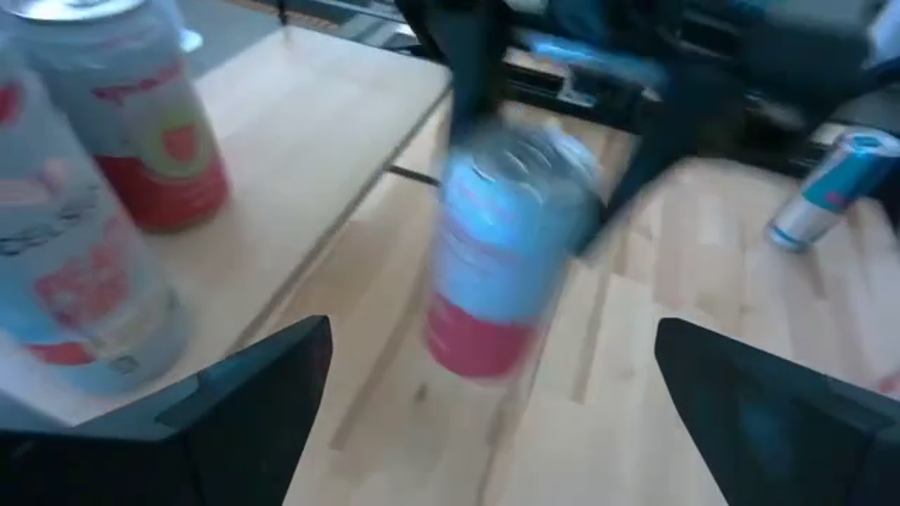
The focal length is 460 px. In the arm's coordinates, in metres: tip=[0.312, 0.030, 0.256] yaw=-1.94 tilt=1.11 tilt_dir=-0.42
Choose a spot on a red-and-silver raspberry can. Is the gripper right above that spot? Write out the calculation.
Red-and-silver raspberry can: pixel (523, 170)
Where the gripper would land: below the image
Offset right in the image: about 0.018 m
Offset up in the image: about 0.082 m
Image right, in the arm's axes = (cos(yaw), sin(yaw)) = (cos(-1.94), sin(-1.94)) = (-0.361, -0.933)
Image up, in the arm's axes = (-sin(yaw), cos(yaw)) = (0.933, -0.361)
Move = offset right * image right + offset up * image up = 0.018 * (-0.361, -0.933) + 0.082 * (0.933, -0.361) = (0.070, -0.046) m
Goal = tip + move = (0.312, 0.030) + (0.070, -0.046) = (0.382, -0.016) m
Distance to move = sqrt(0.070^2 + (-0.046)^2) = 0.084 m
Lined up (within 0.02 m)? 0.084 >= 0.02, so no
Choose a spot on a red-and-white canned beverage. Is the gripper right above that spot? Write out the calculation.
Red-and-white canned beverage: pixel (99, 42)
Where the gripper would land: below the image
Offset right in the image: about -0.164 m
Offset up in the image: about 0.139 m
Image right, in the arm's axes = (cos(yaw), sin(yaw)) = (cos(-1.94), sin(-1.94)) = (-0.361, -0.933)
Image up, in the arm's axes = (-sin(yaw), cos(yaw)) = (0.933, -0.361)
Move = offset right * image right + offset up * image up = -0.164 * (-0.361, -0.933) + 0.139 * (0.933, -0.361) = (0.189, 0.103) m
Goal = tip + move = (0.312, 0.030) + (0.189, 0.103) = (0.501, 0.133) m
Distance to move = sqrt(0.189^2 + 0.103^2) = 0.215 m
Lined up (within 0.02 m)? 0.215 >= 0.02, so no
